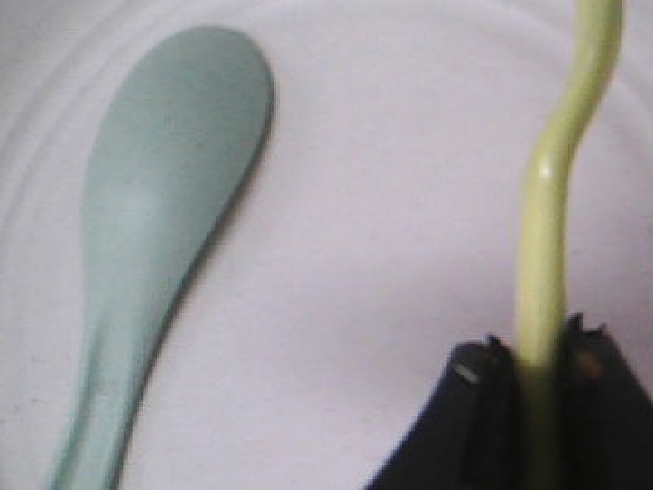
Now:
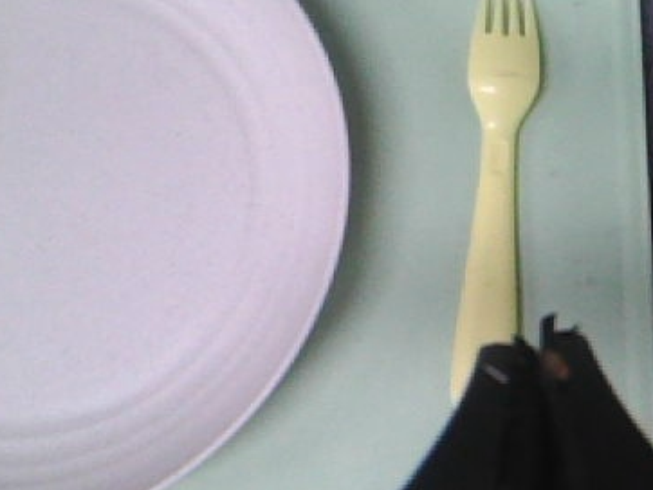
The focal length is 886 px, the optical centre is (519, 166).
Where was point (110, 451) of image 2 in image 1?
out of view
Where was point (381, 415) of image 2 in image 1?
out of view
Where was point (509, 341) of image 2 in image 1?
on the gripper
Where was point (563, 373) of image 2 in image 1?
on the gripper
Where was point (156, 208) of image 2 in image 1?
hidden
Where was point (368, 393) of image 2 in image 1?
out of view
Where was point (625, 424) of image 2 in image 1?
on the gripper
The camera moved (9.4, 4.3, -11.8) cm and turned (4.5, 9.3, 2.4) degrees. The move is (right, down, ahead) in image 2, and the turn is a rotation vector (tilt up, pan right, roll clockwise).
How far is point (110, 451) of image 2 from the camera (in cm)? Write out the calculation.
Match in image 1: out of view, so can't triangulate
Estimated depth ≈ 29.0 cm
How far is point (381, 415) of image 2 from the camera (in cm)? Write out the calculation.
Match in image 1: out of view, so can't triangulate
Estimated depth ≈ 30.1 cm
